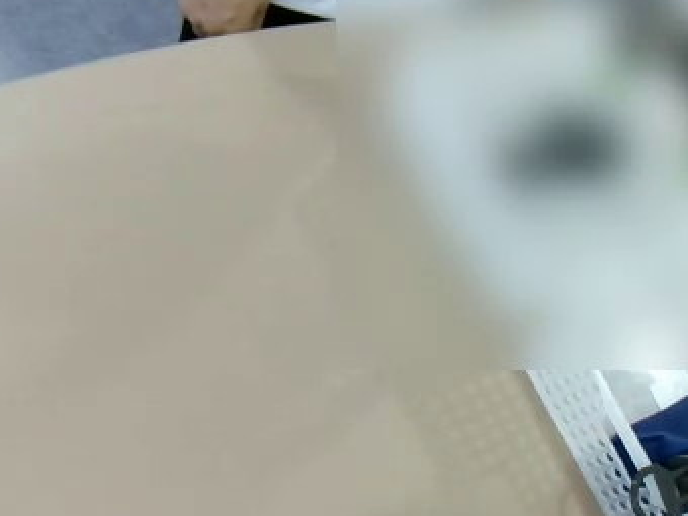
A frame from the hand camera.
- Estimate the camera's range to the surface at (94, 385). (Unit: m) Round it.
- ~0.40m.
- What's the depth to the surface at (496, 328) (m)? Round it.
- ~0.51m.
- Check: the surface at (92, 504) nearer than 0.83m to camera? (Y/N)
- Y.
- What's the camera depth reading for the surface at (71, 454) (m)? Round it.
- ~0.38m.
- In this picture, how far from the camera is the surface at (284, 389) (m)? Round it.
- ~0.44m.
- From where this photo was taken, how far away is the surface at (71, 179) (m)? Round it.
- ~0.45m.
